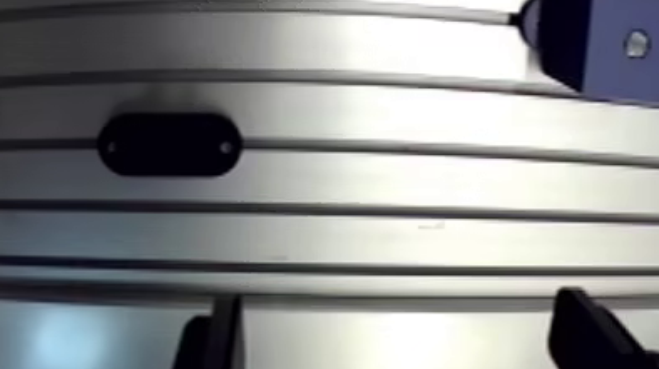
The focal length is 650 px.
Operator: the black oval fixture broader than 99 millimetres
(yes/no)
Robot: no
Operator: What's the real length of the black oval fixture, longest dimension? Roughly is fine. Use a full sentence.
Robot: Tip to tip, the black oval fixture measures about 104 millimetres.
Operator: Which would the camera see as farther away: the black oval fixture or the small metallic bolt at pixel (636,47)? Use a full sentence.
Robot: Of the black oval fixture and the small metallic bolt at pixel (636,47), the one with the larger depth is the black oval fixture.
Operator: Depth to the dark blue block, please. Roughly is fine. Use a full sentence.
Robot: The dark blue block lies at roughly 348 millimetres from the camera.
